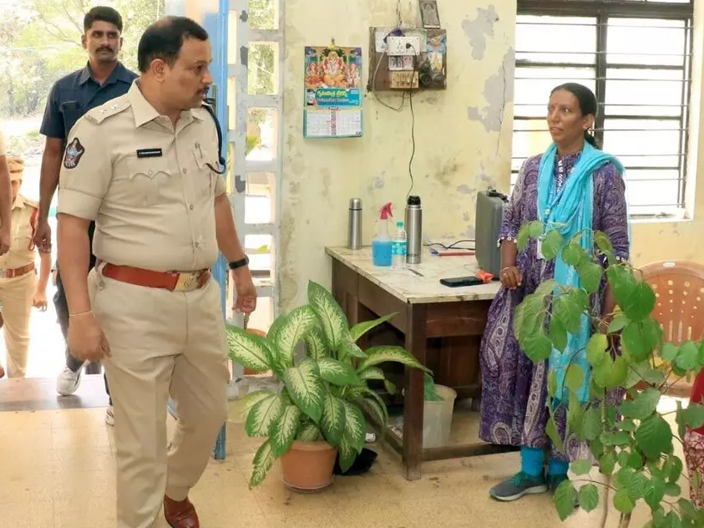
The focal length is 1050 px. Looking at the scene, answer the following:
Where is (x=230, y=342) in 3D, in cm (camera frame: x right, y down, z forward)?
(-47, 30, 402)

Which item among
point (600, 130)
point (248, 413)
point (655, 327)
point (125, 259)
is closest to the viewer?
point (655, 327)

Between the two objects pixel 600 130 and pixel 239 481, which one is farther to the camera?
pixel 600 130

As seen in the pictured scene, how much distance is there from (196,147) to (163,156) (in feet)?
0.48

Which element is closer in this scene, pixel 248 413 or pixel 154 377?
pixel 154 377

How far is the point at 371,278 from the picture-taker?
14.2 feet

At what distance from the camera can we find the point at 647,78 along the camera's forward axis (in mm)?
6101

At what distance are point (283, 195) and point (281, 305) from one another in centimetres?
53

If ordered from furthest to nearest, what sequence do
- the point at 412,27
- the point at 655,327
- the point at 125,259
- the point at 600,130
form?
the point at 600,130
the point at 412,27
the point at 125,259
the point at 655,327

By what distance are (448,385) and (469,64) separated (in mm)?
1541

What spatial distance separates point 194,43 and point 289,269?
7.51 ft

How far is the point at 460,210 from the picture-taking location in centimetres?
521

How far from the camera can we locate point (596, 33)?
5992 mm

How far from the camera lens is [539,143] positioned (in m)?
5.95

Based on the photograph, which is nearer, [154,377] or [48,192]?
[154,377]

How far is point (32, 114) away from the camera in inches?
324

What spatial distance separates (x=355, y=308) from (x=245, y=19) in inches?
54.8

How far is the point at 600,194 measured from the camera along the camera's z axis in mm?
3669

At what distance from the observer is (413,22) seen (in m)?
5.00

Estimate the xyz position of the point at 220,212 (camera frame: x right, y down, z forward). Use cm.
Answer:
(-42, -16, 333)

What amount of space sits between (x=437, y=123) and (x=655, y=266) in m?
1.24

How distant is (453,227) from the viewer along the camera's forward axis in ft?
17.1

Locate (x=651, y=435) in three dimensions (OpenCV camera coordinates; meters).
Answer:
(0.69, 0.40, 2.47)
